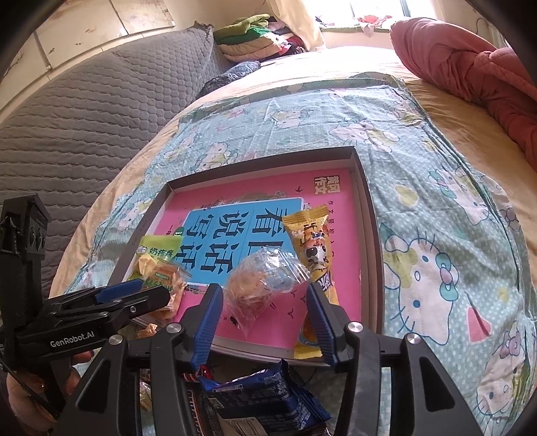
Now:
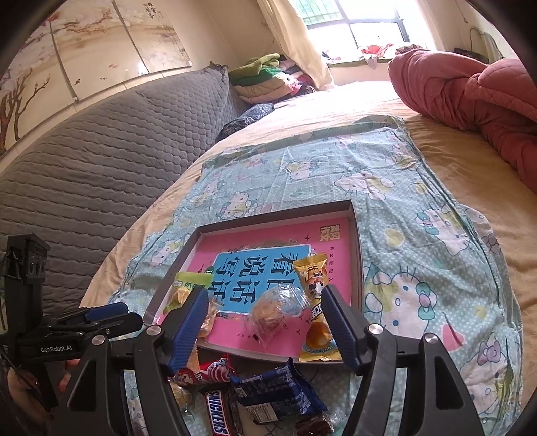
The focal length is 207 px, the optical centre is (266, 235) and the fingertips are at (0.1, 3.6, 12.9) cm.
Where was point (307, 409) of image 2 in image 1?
[306, 421]
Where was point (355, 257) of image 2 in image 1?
[363, 214]
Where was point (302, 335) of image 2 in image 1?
[296, 319]
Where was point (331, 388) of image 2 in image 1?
[337, 390]
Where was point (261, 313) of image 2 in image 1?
[239, 289]
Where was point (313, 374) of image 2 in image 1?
[312, 372]
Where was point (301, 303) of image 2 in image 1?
[295, 275]
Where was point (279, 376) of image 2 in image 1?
[267, 387]
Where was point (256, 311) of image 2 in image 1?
[232, 286]
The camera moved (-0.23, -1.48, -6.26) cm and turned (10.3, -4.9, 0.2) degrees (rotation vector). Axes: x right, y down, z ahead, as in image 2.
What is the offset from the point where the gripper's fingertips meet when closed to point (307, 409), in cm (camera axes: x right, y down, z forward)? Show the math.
Match in image 1: (306, 421)
Lens distortion: too large to triangulate
Depth by eye ≈ 12.7 cm
Right of the camera ≈ 3.5 cm
Down from the camera ≈ 14.9 cm
From the fingertips = (right, down, depth) - fingertips = (3.5, 14.9, 12.7) - (0.1, 3.6, 12.9) = (3.4, 11.3, -0.2) cm
Between the fingers? no
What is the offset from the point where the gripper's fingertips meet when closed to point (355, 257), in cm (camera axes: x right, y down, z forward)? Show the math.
Match in image 1: (363, 214)
Lens distortion: small
With the camera's turn undone = (363, 214) rotated by (-10.3, 4.9, -0.2) degrees = (385, 251)
Disparity in x = 385 - 355 = 30 px
Pixels from centre = 385 - 266 = 119 px
Depth = (focal length * move right - pixels from centre * move ahead) / disparity = (207 * (-0.23) - 119 * (-6.26)) / 30 = (-47.61 - (-744.94)) / 30 = 697.33 / 30 = 23.2 cm
Right of the camera ≈ 10.8 cm
Down from the camera ≈ 2.7 cm
From the fingertips = (right, down, depth) - fingertips = (10.8, 2.7, 23.2) - (0.1, 3.6, 12.9) = (10.7, -0.9, 10.3) cm
Between the fingers? no
